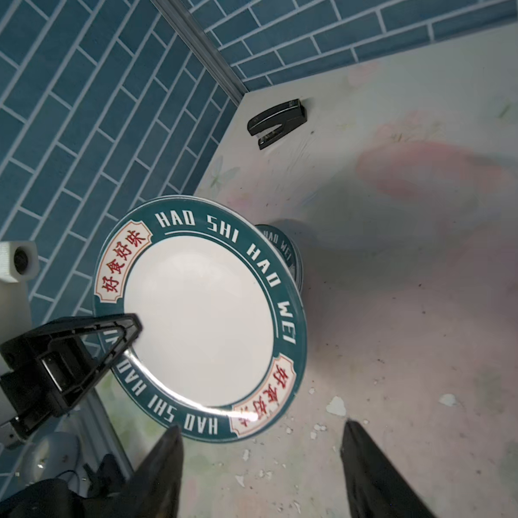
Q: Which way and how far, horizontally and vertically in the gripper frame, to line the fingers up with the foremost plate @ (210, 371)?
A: Left 35 mm, then down 77 mm.
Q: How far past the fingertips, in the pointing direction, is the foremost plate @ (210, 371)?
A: Roughly 106 mm.
